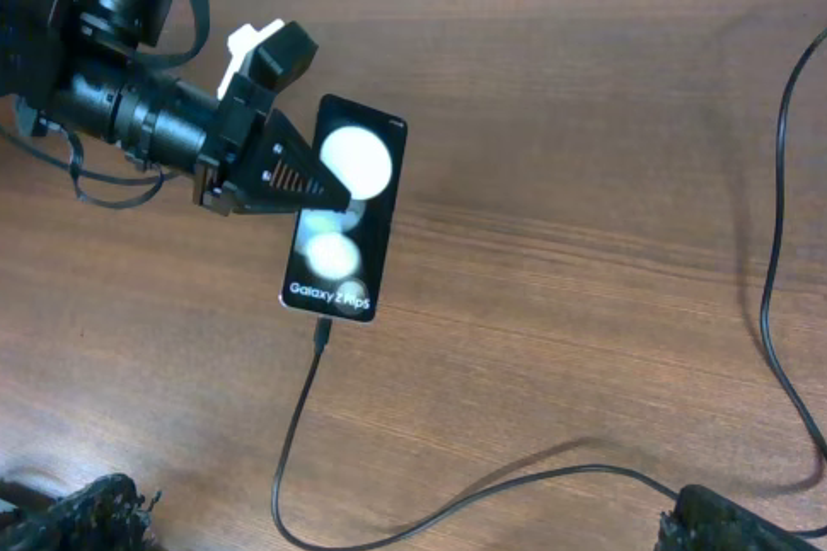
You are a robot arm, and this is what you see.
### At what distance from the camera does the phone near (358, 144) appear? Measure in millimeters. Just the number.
416

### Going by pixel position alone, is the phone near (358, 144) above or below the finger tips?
above

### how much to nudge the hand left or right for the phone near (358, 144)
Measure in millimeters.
40 left

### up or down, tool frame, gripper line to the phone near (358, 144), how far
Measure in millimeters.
9 up

